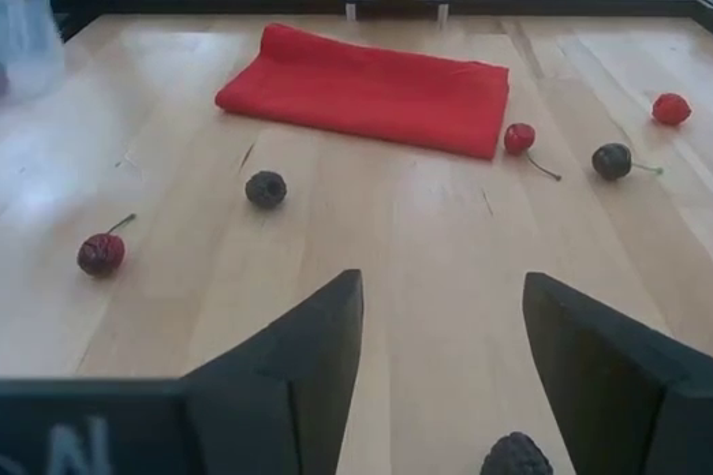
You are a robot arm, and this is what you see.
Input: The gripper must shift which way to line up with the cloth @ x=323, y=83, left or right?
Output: left
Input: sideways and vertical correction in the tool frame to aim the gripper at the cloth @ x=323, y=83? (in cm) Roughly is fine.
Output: 8 cm to the left and 4 cm up
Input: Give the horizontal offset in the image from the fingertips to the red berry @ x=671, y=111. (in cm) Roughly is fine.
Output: 21 cm to the right
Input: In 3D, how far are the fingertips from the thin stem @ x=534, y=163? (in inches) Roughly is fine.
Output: approximately 10 in
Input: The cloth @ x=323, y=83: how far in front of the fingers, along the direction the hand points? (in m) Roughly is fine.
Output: approximately 0.30 m
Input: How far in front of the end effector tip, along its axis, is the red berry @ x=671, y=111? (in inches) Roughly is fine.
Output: approximately 11 in
